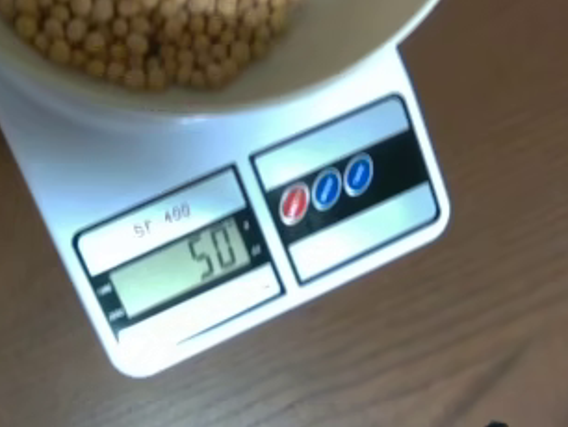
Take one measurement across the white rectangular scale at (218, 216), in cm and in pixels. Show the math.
Real size ≈ 15.0 cm
Edge pixels: (45, 218), (397, 57)
Size in the image = √((397 − 45)² + (218 − 57)²) = 387 px
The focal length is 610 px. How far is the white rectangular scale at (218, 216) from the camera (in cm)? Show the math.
Depth = focal length × real size / size in the image = 610 × 15.0 / 387 = 23.6 cm
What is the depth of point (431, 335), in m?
0.27
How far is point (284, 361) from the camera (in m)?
0.26
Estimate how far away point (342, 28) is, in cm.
18.1
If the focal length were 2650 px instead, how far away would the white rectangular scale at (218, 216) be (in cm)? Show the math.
Depth = focal length × real size / size in the image = 2650 × 15.0 / 387 = 102.7 cm
